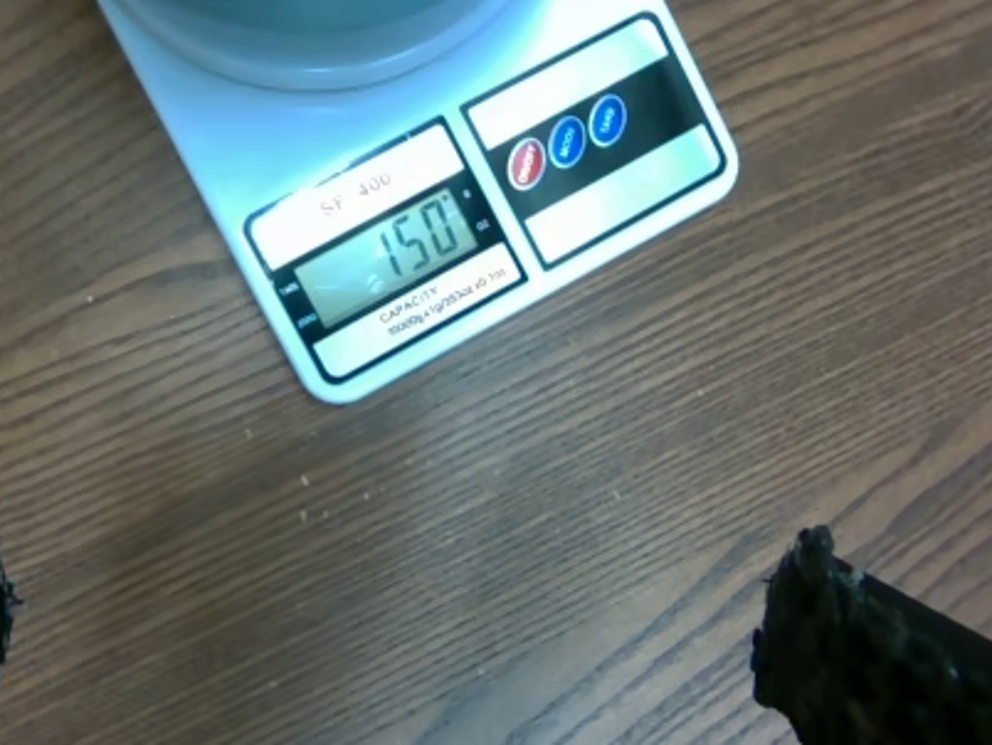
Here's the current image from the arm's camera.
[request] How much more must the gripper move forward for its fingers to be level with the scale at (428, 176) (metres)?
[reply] 0.159 metres
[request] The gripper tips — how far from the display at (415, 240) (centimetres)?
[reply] 15.1 centimetres
